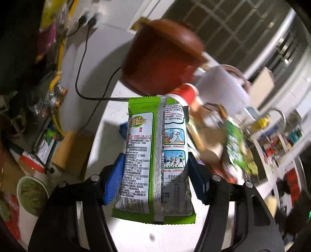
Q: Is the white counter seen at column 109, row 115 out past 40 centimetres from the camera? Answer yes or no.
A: No
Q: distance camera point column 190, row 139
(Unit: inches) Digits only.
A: 9.9
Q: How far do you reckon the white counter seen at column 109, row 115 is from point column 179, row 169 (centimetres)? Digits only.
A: 18.0
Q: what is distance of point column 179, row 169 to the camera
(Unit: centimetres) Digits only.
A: 9.9
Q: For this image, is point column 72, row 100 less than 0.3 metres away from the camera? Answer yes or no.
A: No
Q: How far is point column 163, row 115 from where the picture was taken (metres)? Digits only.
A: 0.128
